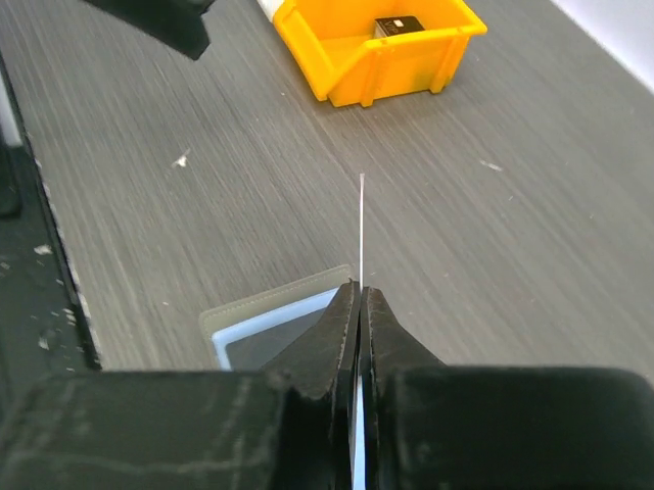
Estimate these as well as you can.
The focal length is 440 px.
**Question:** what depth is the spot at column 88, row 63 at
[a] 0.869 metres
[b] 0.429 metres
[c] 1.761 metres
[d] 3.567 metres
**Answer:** [b] 0.429 metres

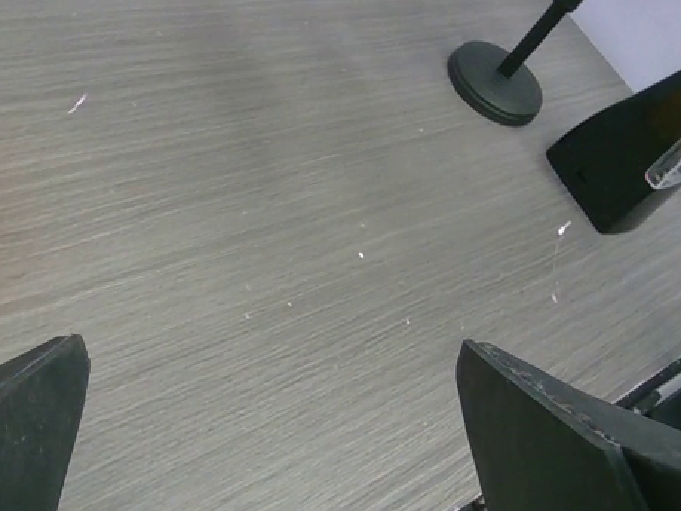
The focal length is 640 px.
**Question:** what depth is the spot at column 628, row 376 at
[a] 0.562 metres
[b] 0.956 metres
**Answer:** [a] 0.562 metres

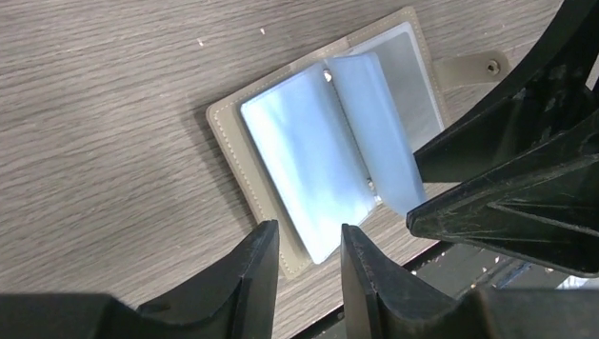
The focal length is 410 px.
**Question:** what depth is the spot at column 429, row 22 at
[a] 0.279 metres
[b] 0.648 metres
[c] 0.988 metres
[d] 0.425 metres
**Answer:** [a] 0.279 metres

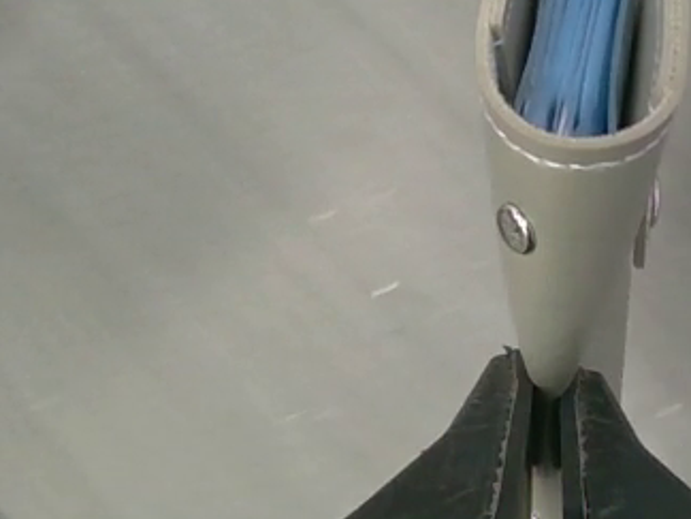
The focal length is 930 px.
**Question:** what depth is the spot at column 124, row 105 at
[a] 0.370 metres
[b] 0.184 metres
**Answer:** [a] 0.370 metres

